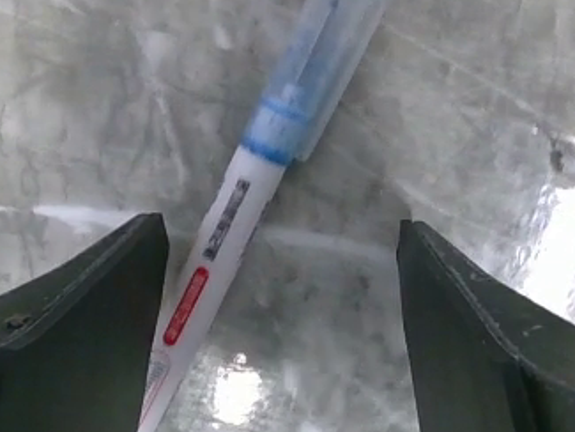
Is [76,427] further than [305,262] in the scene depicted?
No

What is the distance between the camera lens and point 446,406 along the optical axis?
10.1 centimetres

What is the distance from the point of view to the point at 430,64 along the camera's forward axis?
145 mm

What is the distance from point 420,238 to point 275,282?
4.1 centimetres

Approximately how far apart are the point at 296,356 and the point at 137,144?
6.0cm

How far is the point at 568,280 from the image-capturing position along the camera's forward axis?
0.507ft

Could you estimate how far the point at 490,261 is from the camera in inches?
6.08

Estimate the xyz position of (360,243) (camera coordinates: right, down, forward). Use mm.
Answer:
(16, 6, 155)

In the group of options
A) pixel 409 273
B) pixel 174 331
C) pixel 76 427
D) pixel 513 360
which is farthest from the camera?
pixel 174 331

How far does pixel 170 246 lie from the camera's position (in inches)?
6.19

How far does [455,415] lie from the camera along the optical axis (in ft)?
0.314

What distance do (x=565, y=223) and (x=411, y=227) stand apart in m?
0.038

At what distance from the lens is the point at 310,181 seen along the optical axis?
152 millimetres

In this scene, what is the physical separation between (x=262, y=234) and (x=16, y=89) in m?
0.062

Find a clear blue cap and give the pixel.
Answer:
(285, 103)

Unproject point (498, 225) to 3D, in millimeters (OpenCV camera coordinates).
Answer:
(47, 2, 153)

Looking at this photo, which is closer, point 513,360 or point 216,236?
point 513,360

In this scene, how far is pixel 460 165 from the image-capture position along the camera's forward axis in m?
0.150
